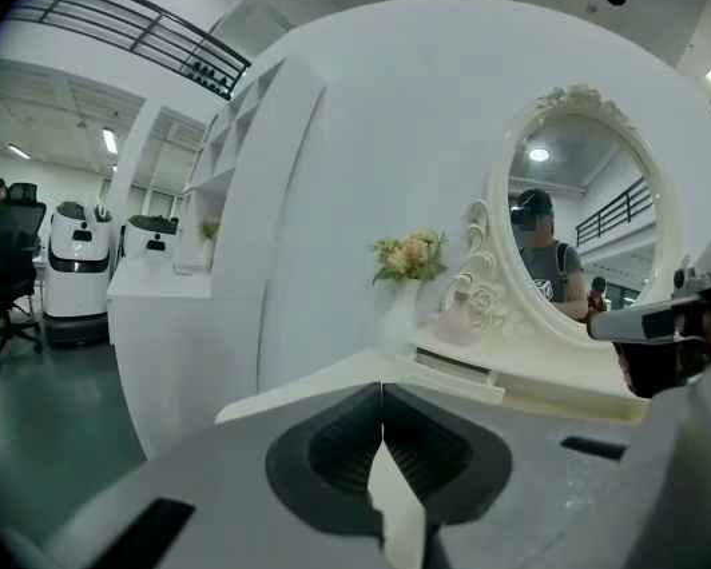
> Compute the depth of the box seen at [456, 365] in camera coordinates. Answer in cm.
32.8 centimetres.
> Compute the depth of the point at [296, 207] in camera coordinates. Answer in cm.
81.1 centimetres.
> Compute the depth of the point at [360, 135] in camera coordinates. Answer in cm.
66.0 centimetres.
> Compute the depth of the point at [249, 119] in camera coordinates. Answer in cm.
76.2 centimetres.
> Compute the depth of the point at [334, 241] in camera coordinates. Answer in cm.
68.6 centimetres.
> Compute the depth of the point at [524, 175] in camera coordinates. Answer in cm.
37.6 centimetres.
